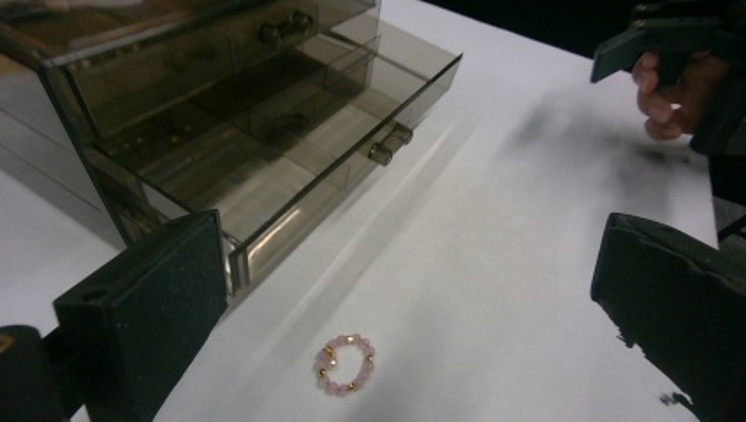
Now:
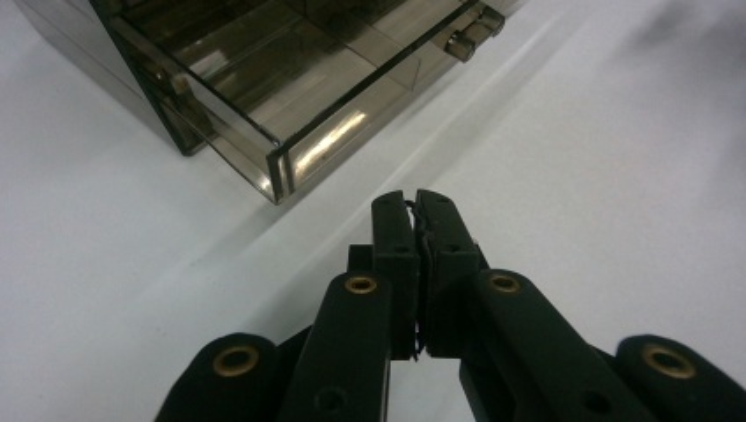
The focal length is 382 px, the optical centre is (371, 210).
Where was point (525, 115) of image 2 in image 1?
[439, 203]
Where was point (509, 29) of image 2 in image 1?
[418, 136]
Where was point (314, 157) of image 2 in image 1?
[265, 252]
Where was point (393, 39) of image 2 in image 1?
[324, 147]
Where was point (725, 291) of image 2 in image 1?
[612, 332]
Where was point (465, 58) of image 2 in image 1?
[385, 163]
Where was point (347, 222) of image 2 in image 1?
[297, 308]
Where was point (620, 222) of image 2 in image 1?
[526, 284]
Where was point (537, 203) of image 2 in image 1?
[458, 275]
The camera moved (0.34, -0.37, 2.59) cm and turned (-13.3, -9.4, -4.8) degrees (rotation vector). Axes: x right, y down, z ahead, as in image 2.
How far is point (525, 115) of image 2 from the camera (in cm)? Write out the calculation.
Match in image 1: (439, 203)
Lens distortion: small
With the camera's turn undone = (439, 203) rotated by (13.3, 9.4, 4.8) degrees = (514, 119)
Disparity in x = 514 − 525 = -11 px
Pixels from centre = 514 − 371 = 143 px
Depth = (focal length × move right − pixels from centre × move ahead) ÷ disparity = (382 × 0.34 − 143 × 2.59) ÷ (-11) = (129.88 − 370.37) ÷ (-11) = -240.49 ÷ (-11) = 21.9 cm
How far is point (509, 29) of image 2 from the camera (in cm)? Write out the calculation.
Match in image 1: (418, 136)
Lens distortion: small
With the camera's turn undone = (418, 136) rotated by (13.3, 9.4, 4.8) degrees = (501, 41)
Disparity in y = 41 − 29 = 12 px
Pixels from centre = 41 − 210 = -169 px
Depth = (focal length × move down − pixels from centre × move ahead) ÷ disparity = (382 × (-0.37) − (-169) × 2.59) ÷ 12 = (-141.34 − (-437.71)) ÷ 12 = 296.37 ÷ 12 = 24.7 cm
